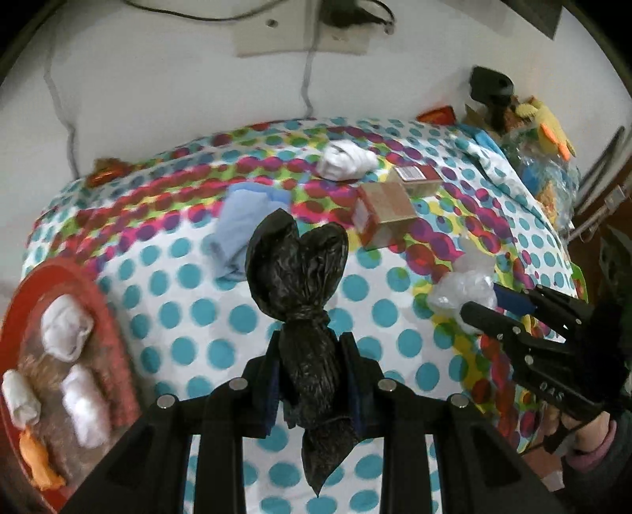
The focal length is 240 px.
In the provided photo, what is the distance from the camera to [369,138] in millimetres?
301

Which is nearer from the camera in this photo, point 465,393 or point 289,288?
point 289,288

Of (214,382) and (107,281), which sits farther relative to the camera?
(107,281)

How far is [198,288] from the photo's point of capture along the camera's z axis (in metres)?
0.194

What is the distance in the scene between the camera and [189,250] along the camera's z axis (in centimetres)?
20.8

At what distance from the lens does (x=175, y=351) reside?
0.558ft

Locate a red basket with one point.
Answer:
[101,316]

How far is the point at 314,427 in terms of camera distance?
3.54 inches

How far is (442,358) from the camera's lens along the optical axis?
0.595 ft

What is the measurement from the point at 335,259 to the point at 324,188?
159mm

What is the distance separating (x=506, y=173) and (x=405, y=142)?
173mm

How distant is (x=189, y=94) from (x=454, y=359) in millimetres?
417

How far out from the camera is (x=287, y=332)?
0.103 meters

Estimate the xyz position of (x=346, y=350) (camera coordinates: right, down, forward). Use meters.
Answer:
(0.015, 0.032, 0.098)

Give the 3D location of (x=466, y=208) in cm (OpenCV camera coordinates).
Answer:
(19.9, -8.3, 25.8)

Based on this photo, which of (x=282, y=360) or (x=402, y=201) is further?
(x=402, y=201)

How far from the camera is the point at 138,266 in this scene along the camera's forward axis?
7.76 inches

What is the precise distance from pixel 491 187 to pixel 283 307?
37.6cm
